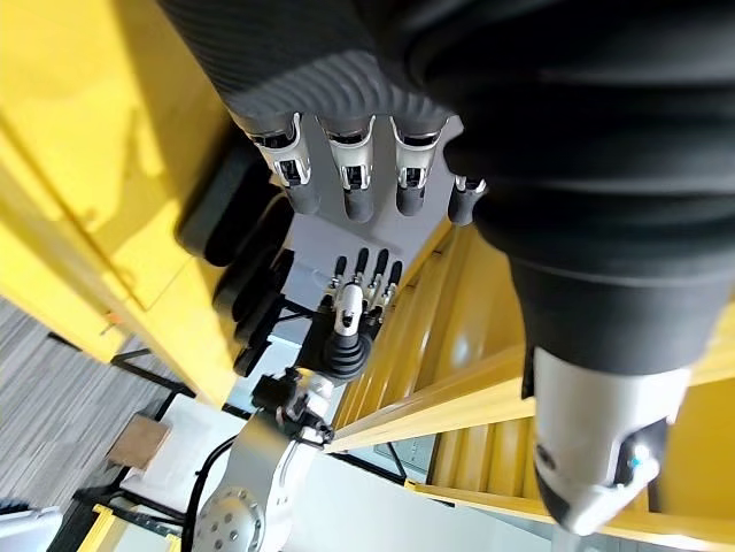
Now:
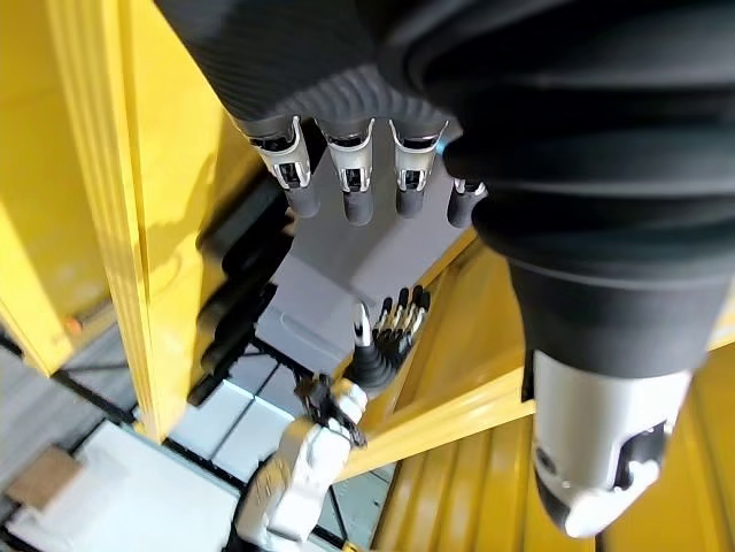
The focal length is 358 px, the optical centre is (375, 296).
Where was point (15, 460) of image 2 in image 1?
[108, 432]
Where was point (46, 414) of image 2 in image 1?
[123, 391]
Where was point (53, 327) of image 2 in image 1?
[97, 322]
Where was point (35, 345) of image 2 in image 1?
[85, 340]
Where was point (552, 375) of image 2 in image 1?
on the gripper
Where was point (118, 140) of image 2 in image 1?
[18, 170]
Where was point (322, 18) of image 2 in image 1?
on the gripper
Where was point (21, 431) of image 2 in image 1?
[105, 409]
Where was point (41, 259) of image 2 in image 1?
[63, 264]
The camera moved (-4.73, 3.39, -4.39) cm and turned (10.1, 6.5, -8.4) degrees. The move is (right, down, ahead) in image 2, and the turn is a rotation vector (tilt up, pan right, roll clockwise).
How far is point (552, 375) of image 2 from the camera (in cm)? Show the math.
Same point in image 1: it moves with the camera, so can't triangulate
Depth ≈ 7.0 cm
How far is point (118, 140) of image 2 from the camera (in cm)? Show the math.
Same point in image 1: (18, 170)
Lens distortion: small
Corrected for the turn = (18, 170) rotated by (-10.1, -6.5, 8.4) degrees = (-26, 170)
Parallax in x = -26 − 118 = -144 px
Pixels from centre = -26 − 375 = -401 px
Depth = (focal length × move right − pixels from centre × move ahead) ÷ parallax = (358 × (-4.73) − (-401) × (-4.39)) ÷ (-144) = (-1693.34 − 1760.39) ÷ (-144) = -3453.73 ÷ (-144) = 24.0 cm
